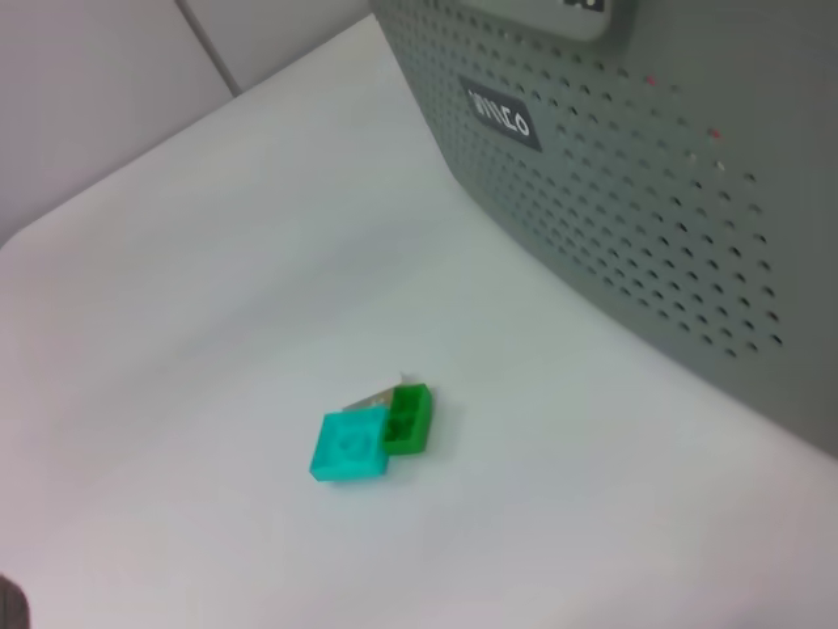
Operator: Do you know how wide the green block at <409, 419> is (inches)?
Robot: 0.7 in.
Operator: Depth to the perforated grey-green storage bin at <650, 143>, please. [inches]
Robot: 8.9 in.
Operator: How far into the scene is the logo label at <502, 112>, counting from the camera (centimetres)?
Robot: 30.4 cm.
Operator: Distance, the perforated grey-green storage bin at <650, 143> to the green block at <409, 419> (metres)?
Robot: 0.168 m.
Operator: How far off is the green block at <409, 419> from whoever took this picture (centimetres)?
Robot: 34.6 cm.
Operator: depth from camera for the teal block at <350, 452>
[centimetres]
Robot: 34.2 cm.
